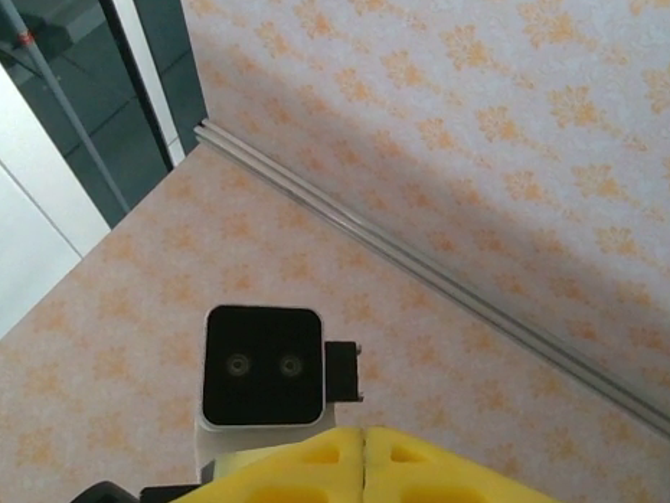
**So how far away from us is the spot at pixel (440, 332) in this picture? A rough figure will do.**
0.89 metres.

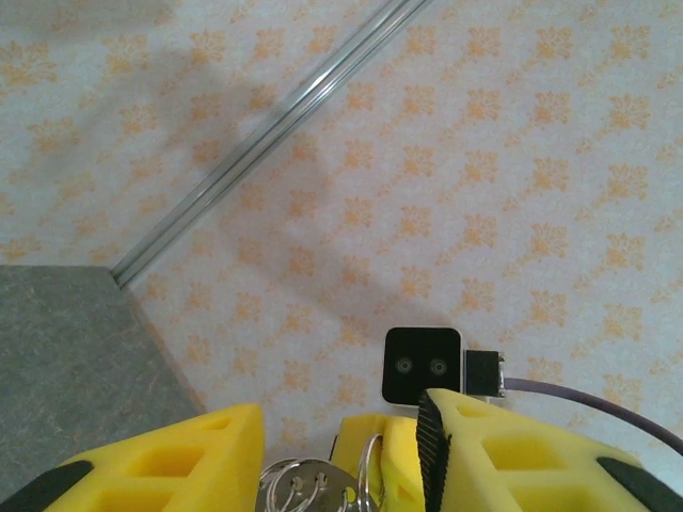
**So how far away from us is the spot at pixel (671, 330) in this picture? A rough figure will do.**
0.54 metres.

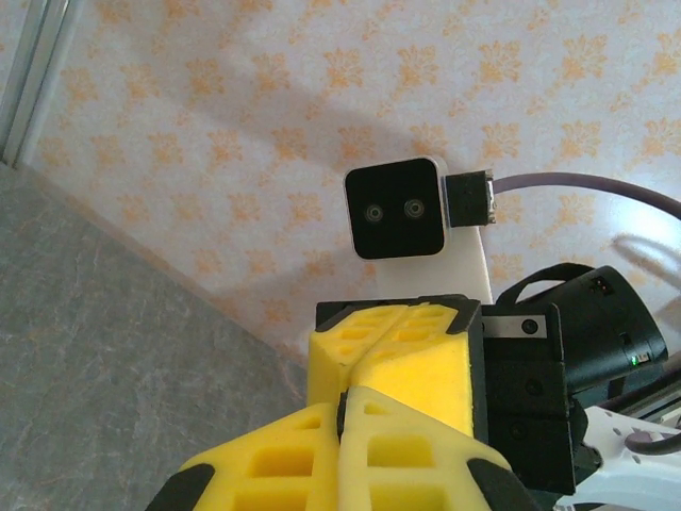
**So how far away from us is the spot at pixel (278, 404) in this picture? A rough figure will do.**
0.63 metres.

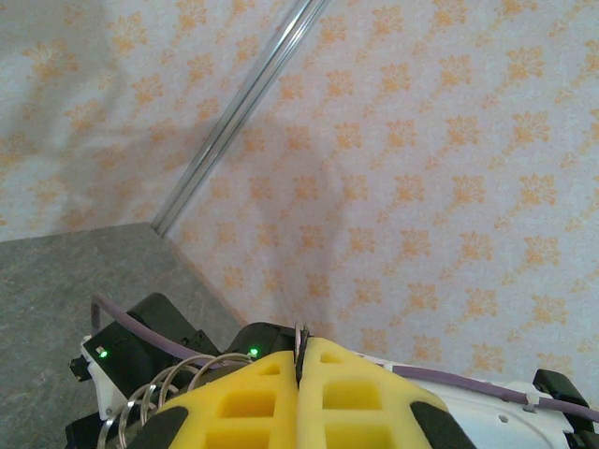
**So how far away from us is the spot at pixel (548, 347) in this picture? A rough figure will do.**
0.57 metres.

